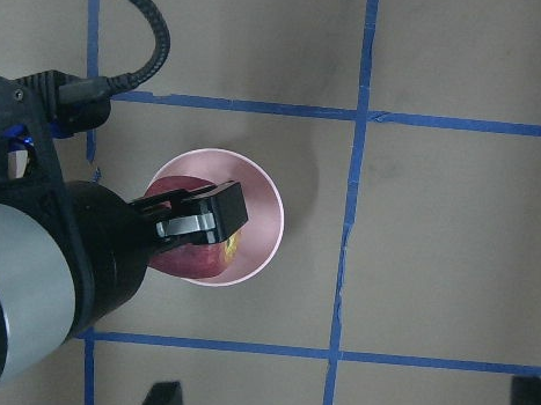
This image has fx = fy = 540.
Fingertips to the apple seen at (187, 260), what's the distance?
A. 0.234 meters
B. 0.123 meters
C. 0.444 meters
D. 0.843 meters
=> A. 0.234 meters
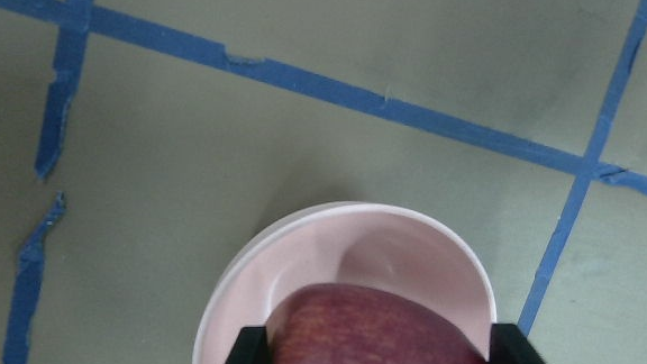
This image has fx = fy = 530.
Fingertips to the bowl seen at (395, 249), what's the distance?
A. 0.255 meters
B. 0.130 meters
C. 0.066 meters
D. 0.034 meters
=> C. 0.066 meters
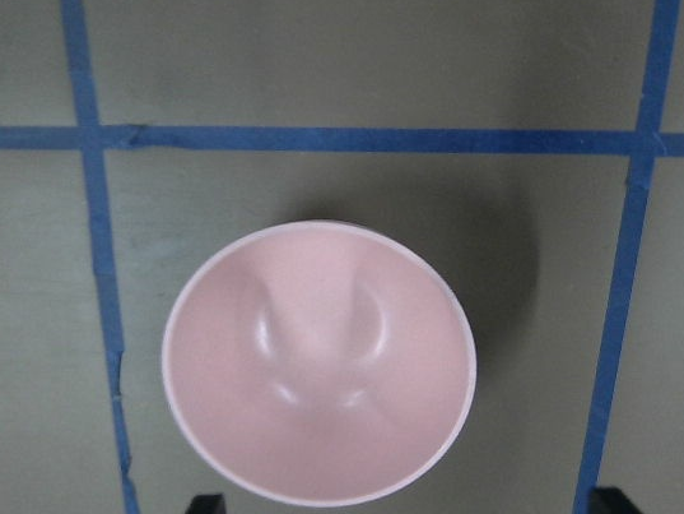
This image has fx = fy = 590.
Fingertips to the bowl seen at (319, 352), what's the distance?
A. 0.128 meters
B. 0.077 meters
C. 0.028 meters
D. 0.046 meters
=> A. 0.128 meters
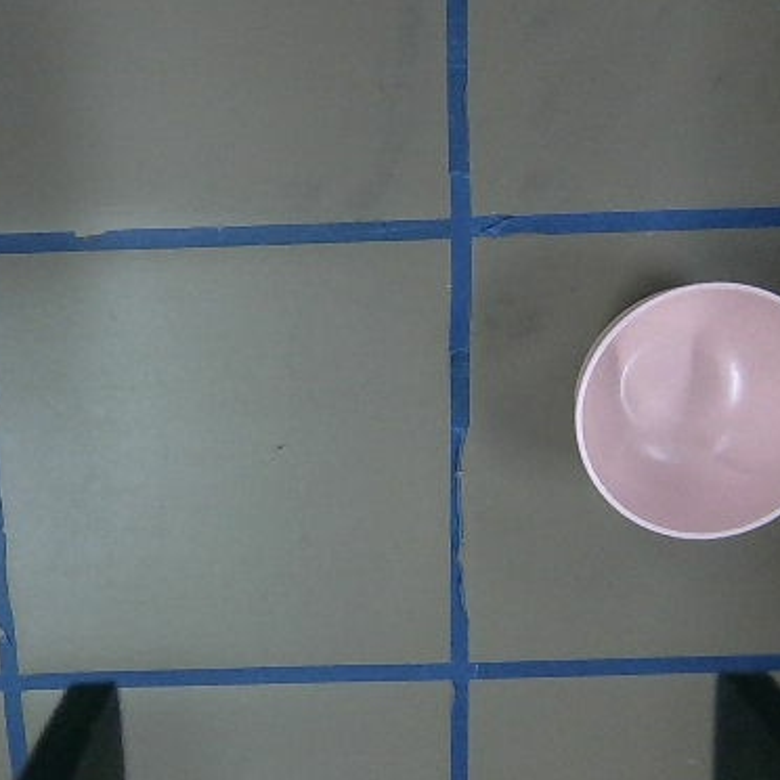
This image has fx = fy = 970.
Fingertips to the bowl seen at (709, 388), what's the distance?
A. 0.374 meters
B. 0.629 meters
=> A. 0.374 meters
